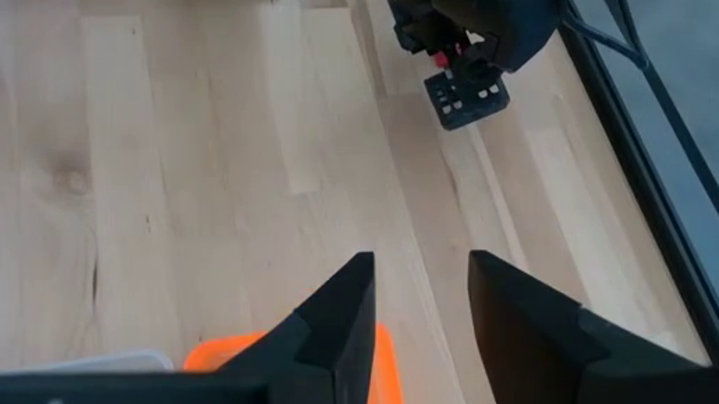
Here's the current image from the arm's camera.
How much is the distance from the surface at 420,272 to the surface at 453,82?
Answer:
15.4 cm
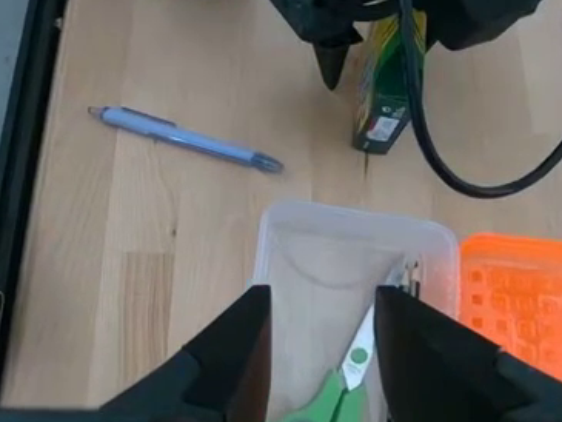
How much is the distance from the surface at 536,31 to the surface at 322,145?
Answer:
24.2 cm
